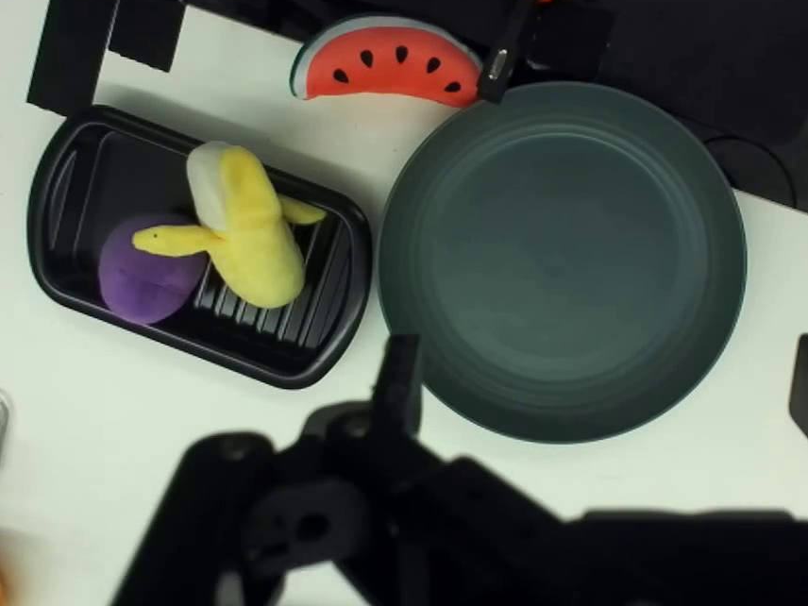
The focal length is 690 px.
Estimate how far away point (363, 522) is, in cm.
11.4
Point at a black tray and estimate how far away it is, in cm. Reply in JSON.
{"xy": [112, 168], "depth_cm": 52.4}
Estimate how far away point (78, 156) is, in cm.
51.4
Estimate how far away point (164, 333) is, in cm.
51.4
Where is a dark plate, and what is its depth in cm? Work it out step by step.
Location: (562, 241)
Edges: (465, 110), (661, 412)
Apparent span = sqrt((661 - 465)^2 + (412 - 110)^2) = 360 px
True span ≈ 25.2 cm
Distance = focal length * true span / apparent span = 690 * 25.2 / 360 = 48.3 cm
